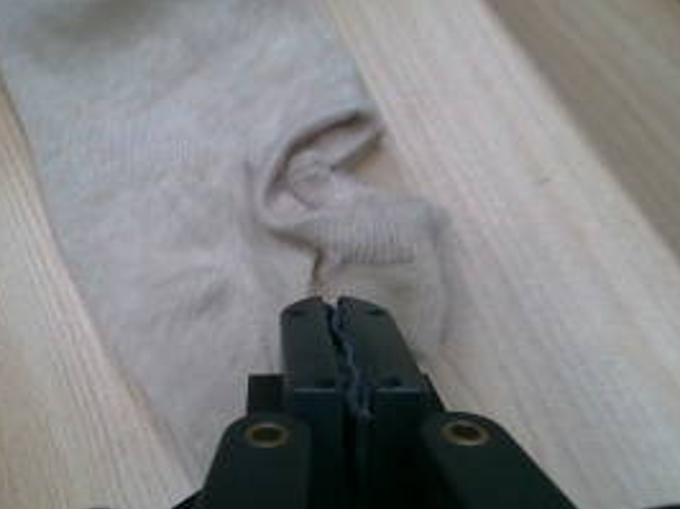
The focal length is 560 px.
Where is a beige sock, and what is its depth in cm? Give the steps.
Pixel: (198, 118)
Edge pixels: (62, 247), (366, 95)
Span in the image = √((366 − 62)² + (247 − 95)²) = 340 px
Physical span ≈ 9.0 cm
Depth = focal length × physical span / span in the image = 560 × 9.0 / 340 = 14.8 cm
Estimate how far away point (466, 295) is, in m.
0.135
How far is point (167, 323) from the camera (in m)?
0.138
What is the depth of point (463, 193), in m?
0.141
